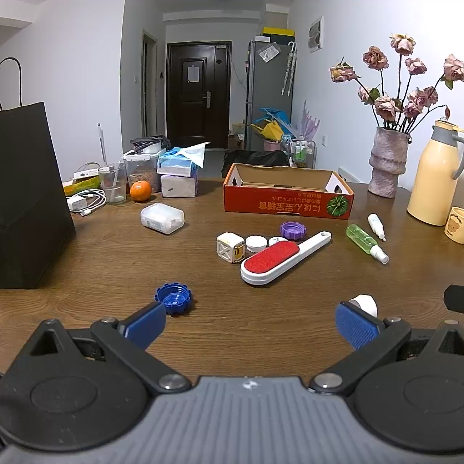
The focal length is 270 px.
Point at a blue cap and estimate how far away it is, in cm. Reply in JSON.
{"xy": [174, 295], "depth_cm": 39.0}
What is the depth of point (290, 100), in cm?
300.2
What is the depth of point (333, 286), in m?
0.438
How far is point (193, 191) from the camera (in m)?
0.747
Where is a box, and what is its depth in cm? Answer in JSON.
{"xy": [251, 189], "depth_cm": 63.9}
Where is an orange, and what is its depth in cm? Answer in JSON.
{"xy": [140, 192], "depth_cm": 70.0}
